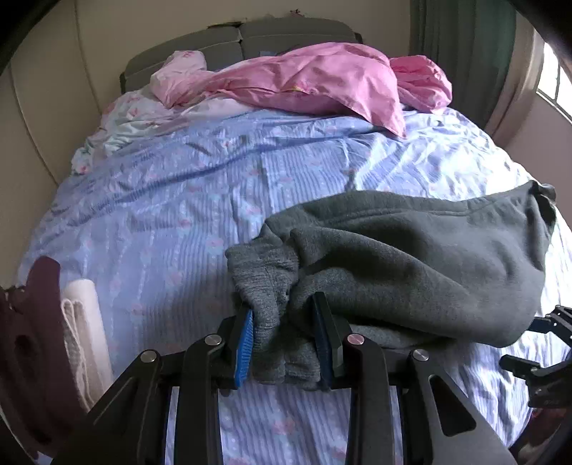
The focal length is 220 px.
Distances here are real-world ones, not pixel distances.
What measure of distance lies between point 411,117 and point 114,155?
836 mm

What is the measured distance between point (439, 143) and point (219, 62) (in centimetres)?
140.8

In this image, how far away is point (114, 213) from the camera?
1.004 ft

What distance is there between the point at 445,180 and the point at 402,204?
0.222 m

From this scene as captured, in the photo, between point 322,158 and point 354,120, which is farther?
point 354,120

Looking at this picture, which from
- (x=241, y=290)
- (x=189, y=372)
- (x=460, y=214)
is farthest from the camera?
(x=460, y=214)

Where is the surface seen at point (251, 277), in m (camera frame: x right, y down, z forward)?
(-0.017, 0.018, 0.118)

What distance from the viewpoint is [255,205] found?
0.290 meters

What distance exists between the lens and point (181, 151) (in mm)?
368

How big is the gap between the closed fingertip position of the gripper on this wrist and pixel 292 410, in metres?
0.123

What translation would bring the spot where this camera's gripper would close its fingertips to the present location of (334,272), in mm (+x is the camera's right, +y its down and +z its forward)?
(32, -17, 1)

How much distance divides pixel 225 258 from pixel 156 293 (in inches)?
3.84

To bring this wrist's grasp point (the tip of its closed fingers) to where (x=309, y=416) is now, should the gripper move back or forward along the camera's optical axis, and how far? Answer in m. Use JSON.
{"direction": "forward", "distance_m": 0.025}

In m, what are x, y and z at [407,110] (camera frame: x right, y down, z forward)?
(0.388, -0.415, 0.515)

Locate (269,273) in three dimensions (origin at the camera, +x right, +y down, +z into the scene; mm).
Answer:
(-7, 17, 124)

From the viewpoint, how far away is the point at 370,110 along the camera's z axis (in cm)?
39.2

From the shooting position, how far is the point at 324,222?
0.193 meters

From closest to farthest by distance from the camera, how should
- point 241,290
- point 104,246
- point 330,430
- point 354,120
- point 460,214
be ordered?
point 241,290 < point 330,430 < point 460,214 < point 104,246 < point 354,120

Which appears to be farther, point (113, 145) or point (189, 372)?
point (113, 145)

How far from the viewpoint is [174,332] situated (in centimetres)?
20.3

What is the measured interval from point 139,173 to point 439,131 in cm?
72.9

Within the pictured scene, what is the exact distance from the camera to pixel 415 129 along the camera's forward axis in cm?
42.0

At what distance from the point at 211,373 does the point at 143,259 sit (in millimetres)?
257

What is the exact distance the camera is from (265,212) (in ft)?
0.932

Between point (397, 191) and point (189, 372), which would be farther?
point (397, 191)

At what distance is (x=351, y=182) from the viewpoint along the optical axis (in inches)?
11.92

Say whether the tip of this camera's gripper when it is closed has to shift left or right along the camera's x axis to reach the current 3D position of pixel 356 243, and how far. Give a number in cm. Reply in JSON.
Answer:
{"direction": "right", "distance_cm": 4.7}
